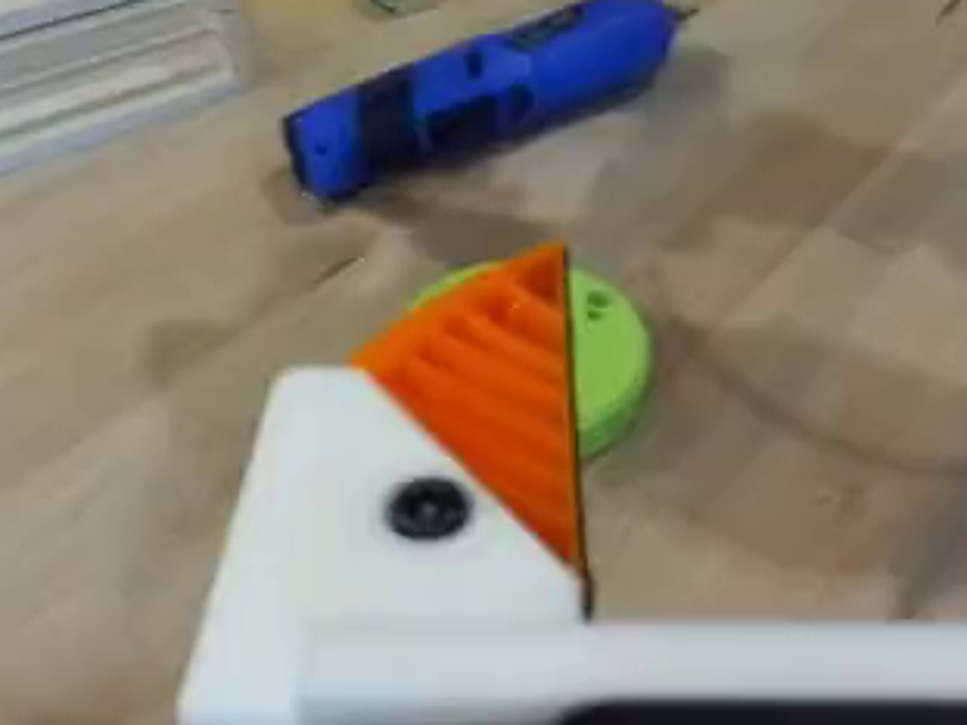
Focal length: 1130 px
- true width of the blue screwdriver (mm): 47
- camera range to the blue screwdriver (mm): 497
